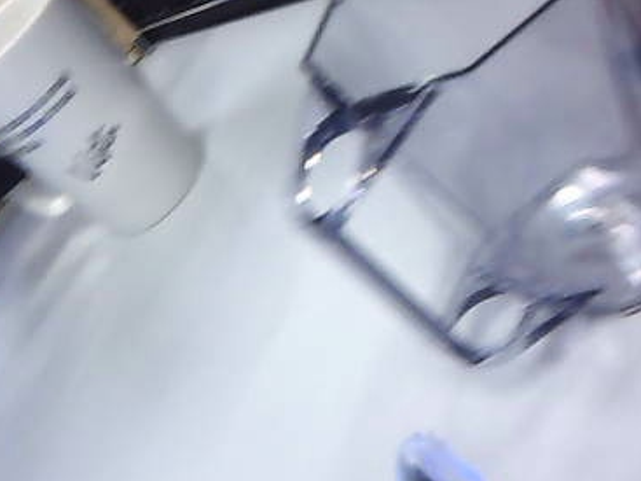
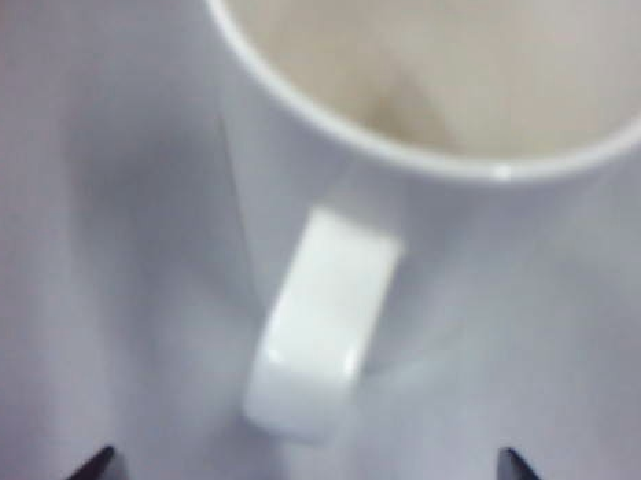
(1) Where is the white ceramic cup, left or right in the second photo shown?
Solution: right
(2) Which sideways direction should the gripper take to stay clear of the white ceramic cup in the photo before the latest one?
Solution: right
